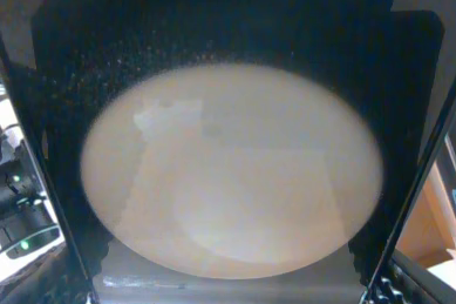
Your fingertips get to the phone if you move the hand zero inches to the right, two inches up and zero inches back.
